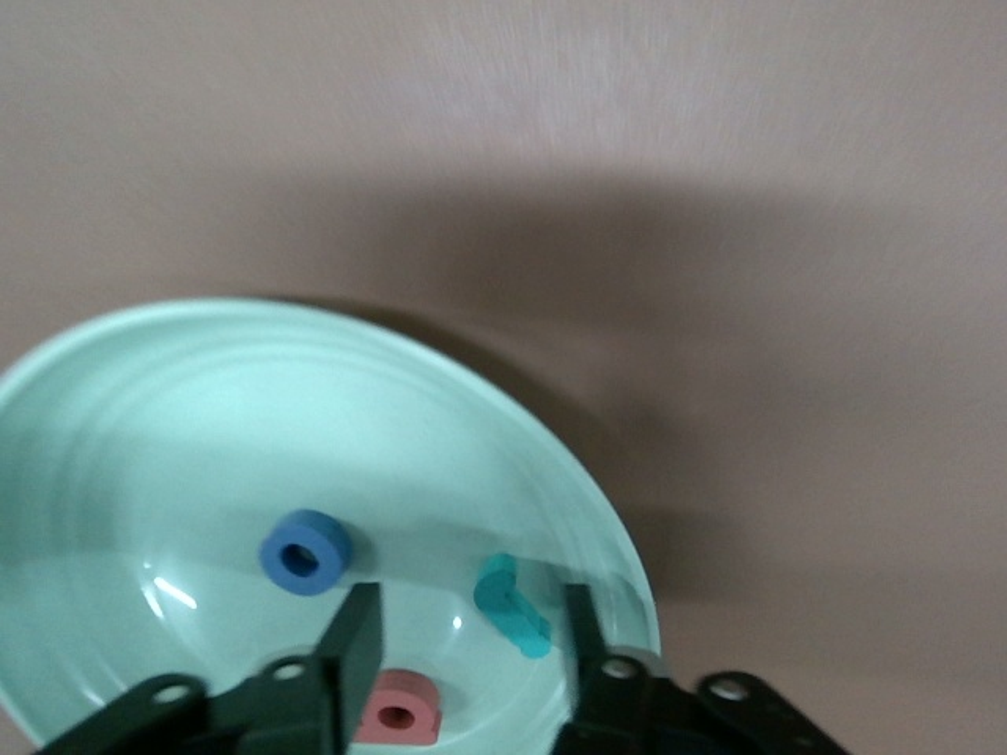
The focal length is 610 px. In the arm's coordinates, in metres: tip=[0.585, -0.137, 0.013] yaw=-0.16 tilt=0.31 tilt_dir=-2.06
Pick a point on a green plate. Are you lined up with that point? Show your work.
Green plate: pixel (189, 409)
Spot straight below the gripper: (473, 597)
Error right in the image ≈ -0.075 m
Error up in the image ≈ 0.054 m
Image right, in the arm's axes = (cos(yaw), sin(yaw)) = (cos(-0.16), sin(-0.16)) = (0.987, -0.159)
Image up, in the arm's axes = (-sin(yaw), cos(yaw)) = (0.159, 0.987)
Move = error right * image right + error up * image up = -0.075 * (0.987, -0.159) + 0.054 * (0.159, 0.987) = (-0.065, 0.065) m
New position = tip + move = (0.585, -0.137) + (-0.065, 0.065) = (0.520, -0.072) m
Length of the move = sqrt((-0.065)^2 + 0.065^2) = 0.092 m
Lined up (within 0.02 m)? 0.092 >= 0.02, so no
